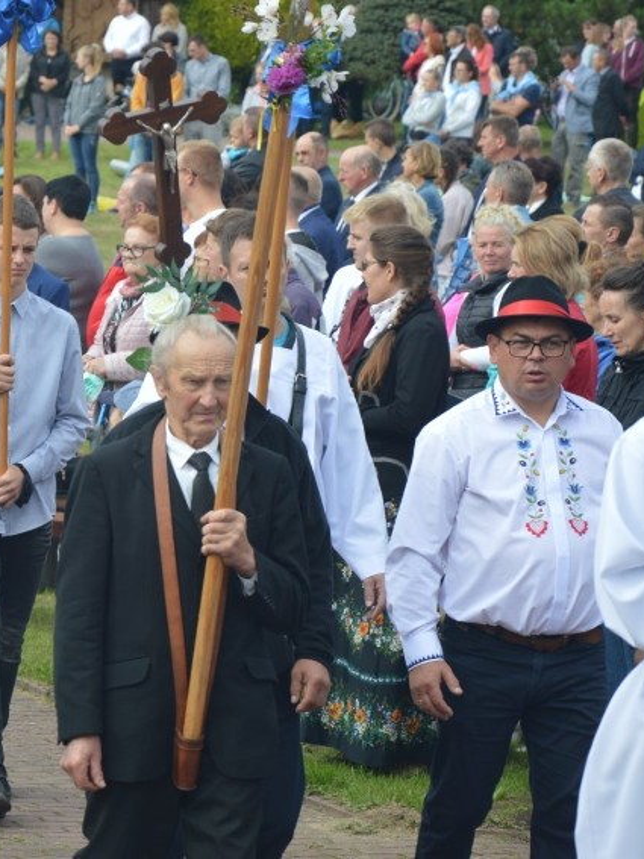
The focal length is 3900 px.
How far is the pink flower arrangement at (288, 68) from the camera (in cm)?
1035.3
